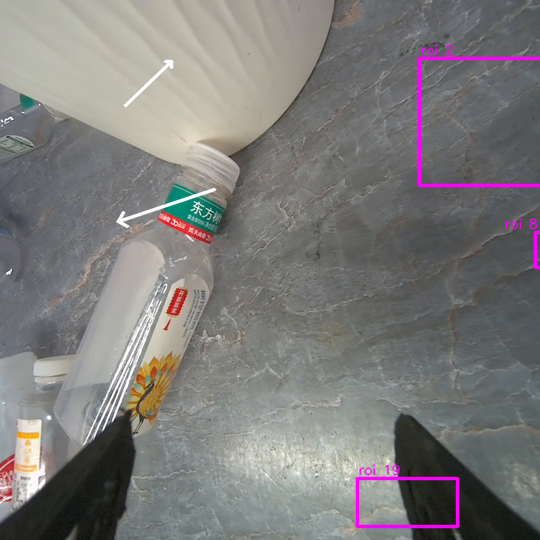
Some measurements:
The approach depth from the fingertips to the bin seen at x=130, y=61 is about 110 mm.
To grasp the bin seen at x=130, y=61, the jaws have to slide left.
